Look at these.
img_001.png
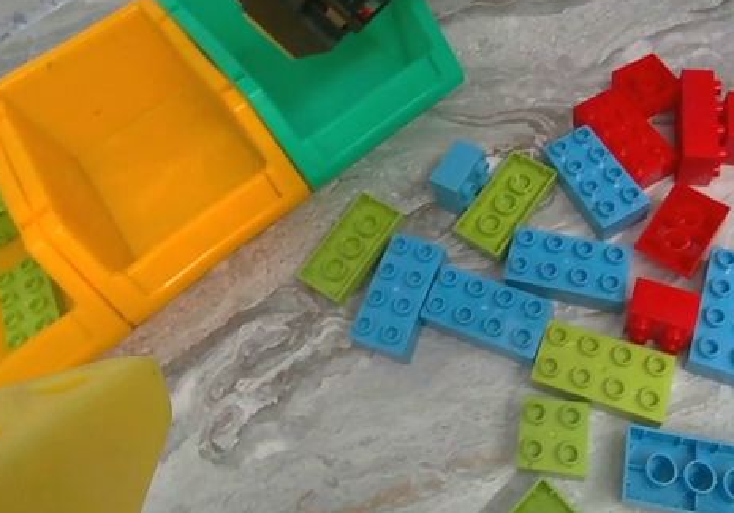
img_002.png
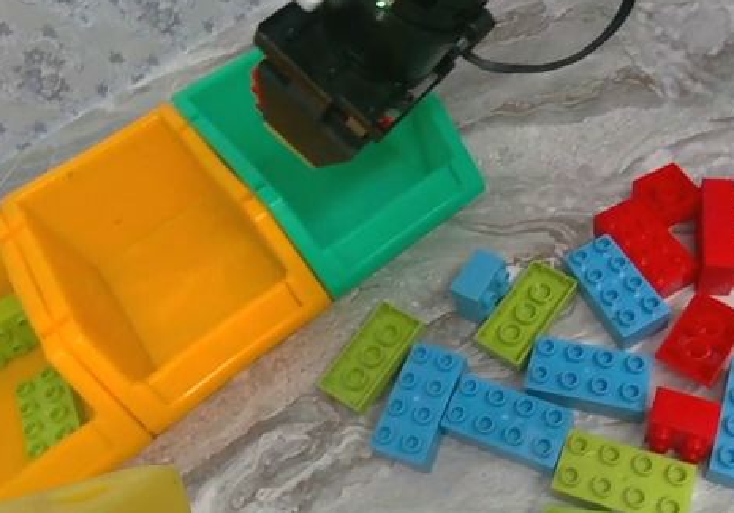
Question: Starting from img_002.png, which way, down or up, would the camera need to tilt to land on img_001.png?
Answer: Down

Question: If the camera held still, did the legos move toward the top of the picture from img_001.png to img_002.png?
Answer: No

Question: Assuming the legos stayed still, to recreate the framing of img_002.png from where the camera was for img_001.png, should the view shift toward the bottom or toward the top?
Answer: Toward the top

